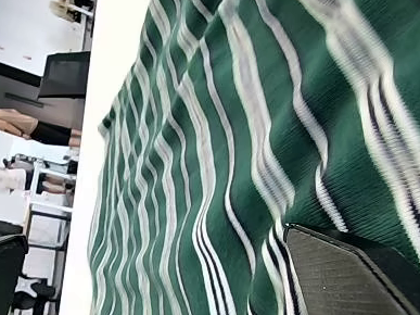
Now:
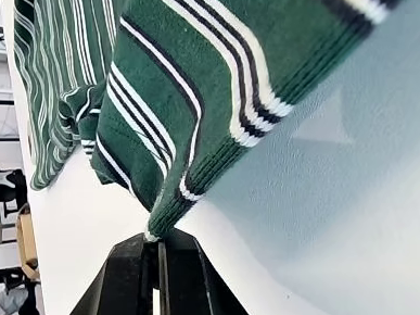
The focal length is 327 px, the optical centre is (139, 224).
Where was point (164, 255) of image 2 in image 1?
moved
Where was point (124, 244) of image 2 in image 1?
out of view
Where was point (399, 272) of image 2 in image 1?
out of view
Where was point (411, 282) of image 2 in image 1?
out of view
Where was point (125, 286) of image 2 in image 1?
on the gripper
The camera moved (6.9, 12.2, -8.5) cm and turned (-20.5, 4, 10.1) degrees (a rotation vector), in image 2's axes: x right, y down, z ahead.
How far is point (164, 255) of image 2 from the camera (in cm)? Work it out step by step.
Match in image 1: it moved, so can't triangulate
Depth ≈ 7.6 cm
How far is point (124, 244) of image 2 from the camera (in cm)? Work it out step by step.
Match in image 1: out of view, so can't triangulate
Depth ≈ 8.3 cm
